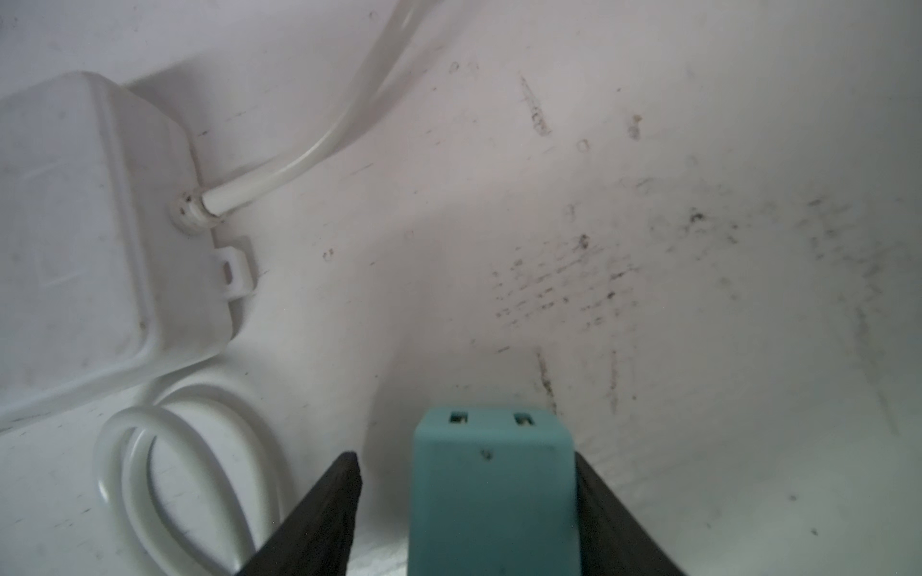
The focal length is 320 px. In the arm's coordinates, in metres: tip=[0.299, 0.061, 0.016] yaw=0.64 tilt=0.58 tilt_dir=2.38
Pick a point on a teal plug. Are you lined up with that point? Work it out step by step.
Teal plug: at (491, 492)
Where the gripper would land: (456, 467)
Offset right in the picture ≈ 0.011 m
Offset up in the picture ≈ 0.003 m
Picture right, in the arm's axes = (cos(yaw), sin(yaw)) = (cos(0.64), sin(0.64)) = (0.802, 0.597)
Picture up, in the arm's axes = (-sin(yaw), cos(yaw)) = (-0.597, 0.802)
Move = offset right × picture right + offset up × picture up = 0.011 × (0.802, 0.597) + 0.003 × (-0.597, 0.802) = (0.007, 0.009) m
New position = tip + move = (0.299, 0.061) + (0.007, 0.009) = (0.306, 0.070) m
Distance to move = √(0.007² + 0.009²) = 0.011 m
Lined up (within 0.02 m)? 0.011 < 0.02, so yes
